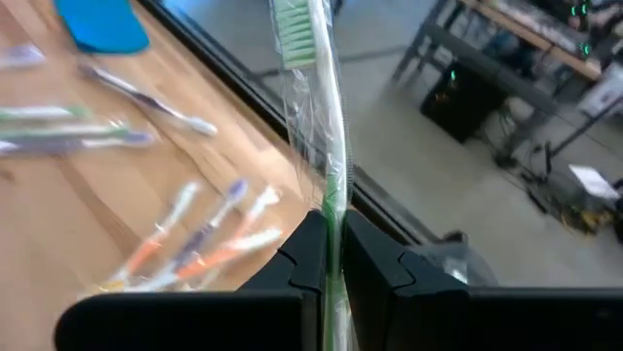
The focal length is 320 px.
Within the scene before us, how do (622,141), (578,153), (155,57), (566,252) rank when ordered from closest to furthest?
(155,57) < (566,252) < (578,153) < (622,141)

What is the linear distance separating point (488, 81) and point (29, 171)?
2552mm

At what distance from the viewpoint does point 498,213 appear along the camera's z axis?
2.080 metres

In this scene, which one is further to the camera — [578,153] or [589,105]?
[578,153]

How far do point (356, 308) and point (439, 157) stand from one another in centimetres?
238.5

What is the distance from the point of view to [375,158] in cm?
199.7

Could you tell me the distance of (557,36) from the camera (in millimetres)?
2099

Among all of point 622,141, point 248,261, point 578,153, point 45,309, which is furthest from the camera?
point 622,141

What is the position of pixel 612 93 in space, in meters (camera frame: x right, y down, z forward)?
(2.108, -0.575, 2.210)

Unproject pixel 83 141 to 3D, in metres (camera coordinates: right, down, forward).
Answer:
(-0.231, -0.034, 0.317)

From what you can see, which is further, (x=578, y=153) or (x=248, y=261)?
(x=578, y=153)

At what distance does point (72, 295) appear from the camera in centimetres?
23.1

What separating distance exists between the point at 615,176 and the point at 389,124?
87.89 inches

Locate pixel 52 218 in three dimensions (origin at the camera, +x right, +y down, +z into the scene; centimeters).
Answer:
(-21.6, 3.6, 26.0)

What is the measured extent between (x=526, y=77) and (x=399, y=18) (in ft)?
7.618

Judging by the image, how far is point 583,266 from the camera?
200.4 cm

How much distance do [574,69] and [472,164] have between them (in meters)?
0.860

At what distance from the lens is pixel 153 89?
411mm

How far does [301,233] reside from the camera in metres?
0.086

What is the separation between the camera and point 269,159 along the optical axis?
404 millimetres

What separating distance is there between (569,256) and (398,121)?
4.649 ft

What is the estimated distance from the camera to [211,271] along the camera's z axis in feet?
0.881

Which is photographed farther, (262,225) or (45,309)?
(262,225)
